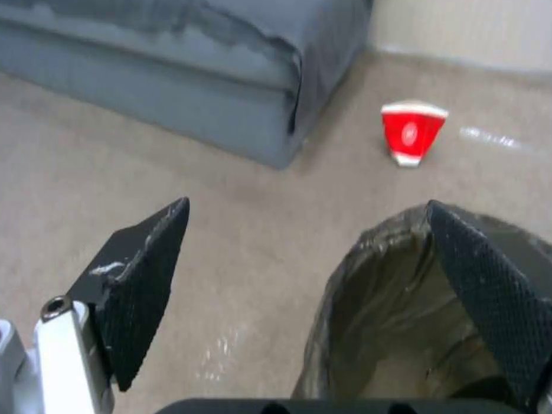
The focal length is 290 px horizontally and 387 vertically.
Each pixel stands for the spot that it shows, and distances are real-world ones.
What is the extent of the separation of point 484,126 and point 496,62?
377mm

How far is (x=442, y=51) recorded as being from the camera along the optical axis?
1.105 meters

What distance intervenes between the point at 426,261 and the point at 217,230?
0.441 metres

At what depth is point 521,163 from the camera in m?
0.718

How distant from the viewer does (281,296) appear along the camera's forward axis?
0.522 meters

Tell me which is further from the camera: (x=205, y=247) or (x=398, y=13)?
(x=398, y=13)

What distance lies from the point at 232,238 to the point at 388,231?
0.394 meters

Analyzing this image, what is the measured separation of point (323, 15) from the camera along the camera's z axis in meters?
0.596

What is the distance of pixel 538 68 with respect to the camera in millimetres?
1012

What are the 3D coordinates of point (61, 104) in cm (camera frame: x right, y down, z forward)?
(-72.3, -26.0, 96.7)

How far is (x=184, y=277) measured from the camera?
546 millimetres

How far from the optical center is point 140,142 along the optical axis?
2.692 feet

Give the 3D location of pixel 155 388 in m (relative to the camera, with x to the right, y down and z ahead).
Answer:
(-0.179, 0.202, 0.426)

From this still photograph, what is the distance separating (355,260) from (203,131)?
2.033ft

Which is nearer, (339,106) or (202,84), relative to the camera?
(202,84)

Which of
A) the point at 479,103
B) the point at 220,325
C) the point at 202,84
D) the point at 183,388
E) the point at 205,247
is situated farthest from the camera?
the point at 479,103

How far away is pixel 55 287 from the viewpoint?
538mm

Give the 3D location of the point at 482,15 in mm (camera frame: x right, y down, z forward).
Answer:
(721, -503, 1006)

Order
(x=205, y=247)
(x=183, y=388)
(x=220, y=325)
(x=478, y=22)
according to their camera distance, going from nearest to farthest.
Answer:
(x=183, y=388) → (x=220, y=325) → (x=205, y=247) → (x=478, y=22)

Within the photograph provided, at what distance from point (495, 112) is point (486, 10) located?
330 millimetres

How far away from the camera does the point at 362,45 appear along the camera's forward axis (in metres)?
0.911

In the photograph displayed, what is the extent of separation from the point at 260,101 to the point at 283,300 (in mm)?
328

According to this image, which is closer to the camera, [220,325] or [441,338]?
[441,338]
